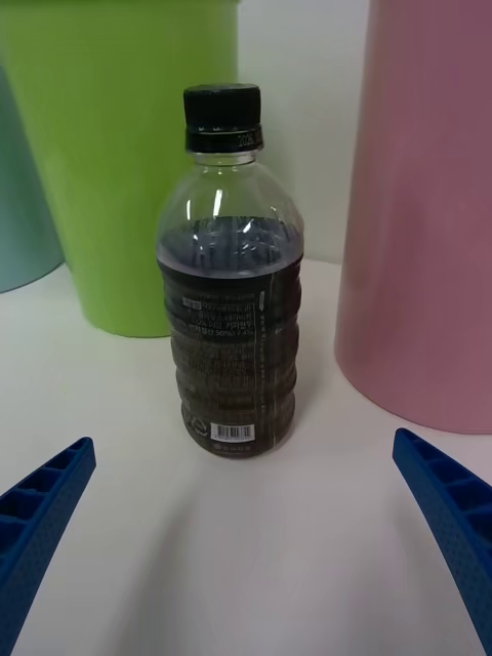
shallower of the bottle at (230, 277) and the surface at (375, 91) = bottle at (230, 277)
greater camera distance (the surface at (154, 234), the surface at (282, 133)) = surface at (282, 133)
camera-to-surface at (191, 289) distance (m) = 0.167
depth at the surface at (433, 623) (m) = 0.163
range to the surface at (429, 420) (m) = 0.240
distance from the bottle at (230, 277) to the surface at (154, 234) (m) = 0.130
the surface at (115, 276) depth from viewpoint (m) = 0.290
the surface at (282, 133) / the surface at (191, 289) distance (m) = 0.270
